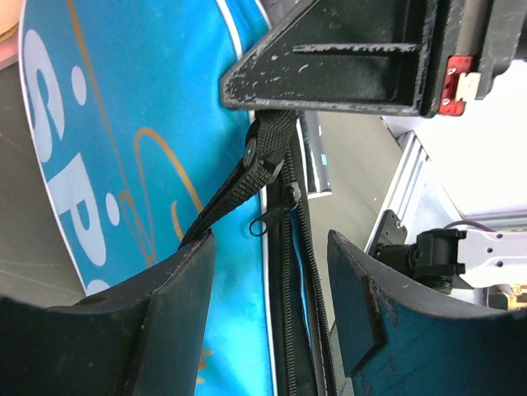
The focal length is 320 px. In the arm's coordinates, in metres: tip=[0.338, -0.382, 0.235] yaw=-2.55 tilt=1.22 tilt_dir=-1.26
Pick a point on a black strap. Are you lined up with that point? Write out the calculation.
Black strap: pixel (273, 128)
Going straight down, the gripper lands at: (268, 240)
Error right in the image ≈ -0.014 m
Error up in the image ≈ 0.044 m
Image right, in the arm's axes = (cos(yaw), sin(yaw)) = (cos(-2.55), sin(-2.55)) = (-0.830, -0.558)
Image up, in the arm's axes = (-sin(yaw), cos(yaw)) = (0.558, -0.830)
Move = error right × image right + error up × image up = -0.014 × (-0.830, -0.558) + 0.044 × (0.558, -0.830) = (0.036, -0.029) m
New position = tip + move = (0.338, -0.382) + (0.036, -0.029) = (0.374, -0.411) m
Distance to move = √(0.036² + (-0.029)²) = 0.046 m
Lined up (within 0.02 m)? 0.046 ≥ 0.02, so no
